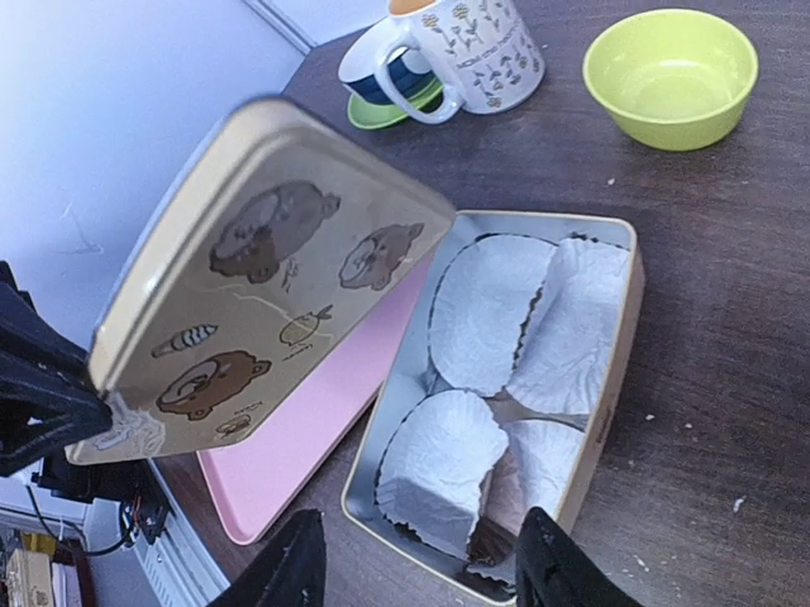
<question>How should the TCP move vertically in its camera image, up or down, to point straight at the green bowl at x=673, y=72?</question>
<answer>up</answer>
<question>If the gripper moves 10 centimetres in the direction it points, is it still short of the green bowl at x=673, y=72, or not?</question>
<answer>yep</answer>
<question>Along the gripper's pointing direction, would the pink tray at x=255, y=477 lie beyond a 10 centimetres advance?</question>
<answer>yep</answer>
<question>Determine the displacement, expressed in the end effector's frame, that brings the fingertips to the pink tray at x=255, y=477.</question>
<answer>left 13.9 centimetres, down 19.0 centimetres, forward 18.5 centimetres</answer>
